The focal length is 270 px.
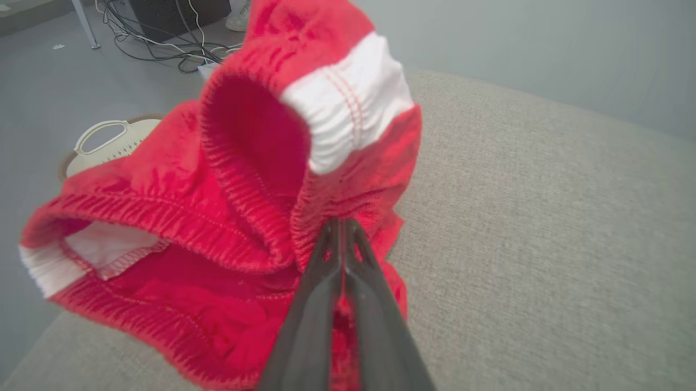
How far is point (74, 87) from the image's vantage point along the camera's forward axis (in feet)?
3.274

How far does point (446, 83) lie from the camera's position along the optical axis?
286mm

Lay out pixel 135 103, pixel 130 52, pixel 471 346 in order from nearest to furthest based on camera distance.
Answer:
pixel 471 346 → pixel 135 103 → pixel 130 52

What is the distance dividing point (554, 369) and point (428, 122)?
187mm

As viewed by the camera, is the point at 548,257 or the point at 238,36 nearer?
the point at 548,257

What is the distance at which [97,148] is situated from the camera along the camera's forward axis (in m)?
0.549

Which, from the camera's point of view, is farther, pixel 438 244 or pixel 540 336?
pixel 438 244

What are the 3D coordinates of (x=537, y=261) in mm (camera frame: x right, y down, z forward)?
(102, 29, 142)

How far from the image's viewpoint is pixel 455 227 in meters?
0.156

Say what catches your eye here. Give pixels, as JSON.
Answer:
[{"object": "cream basket", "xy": [117, 155]}]

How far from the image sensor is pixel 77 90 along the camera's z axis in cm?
97.9

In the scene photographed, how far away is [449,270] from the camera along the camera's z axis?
139mm

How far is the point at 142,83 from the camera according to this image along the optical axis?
1014 mm

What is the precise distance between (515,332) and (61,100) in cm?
149.9

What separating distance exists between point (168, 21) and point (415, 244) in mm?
1673

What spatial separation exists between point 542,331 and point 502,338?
20mm

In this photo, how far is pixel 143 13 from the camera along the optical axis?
3.708 feet

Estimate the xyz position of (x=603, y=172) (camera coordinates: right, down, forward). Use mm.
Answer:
(188, -26, 189)
